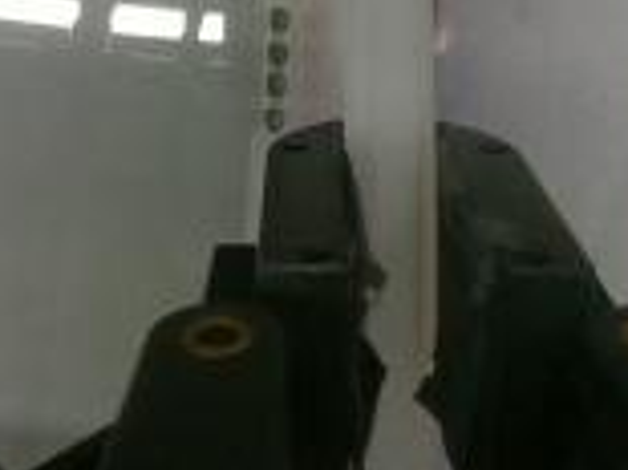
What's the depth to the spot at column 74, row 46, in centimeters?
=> 17 cm
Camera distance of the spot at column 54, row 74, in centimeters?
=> 17 cm
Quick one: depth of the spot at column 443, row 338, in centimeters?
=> 9 cm
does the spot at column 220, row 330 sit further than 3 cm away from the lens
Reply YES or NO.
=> YES
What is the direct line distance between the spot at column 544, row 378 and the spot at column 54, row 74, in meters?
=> 0.12 m
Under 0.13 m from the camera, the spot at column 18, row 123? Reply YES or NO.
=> NO
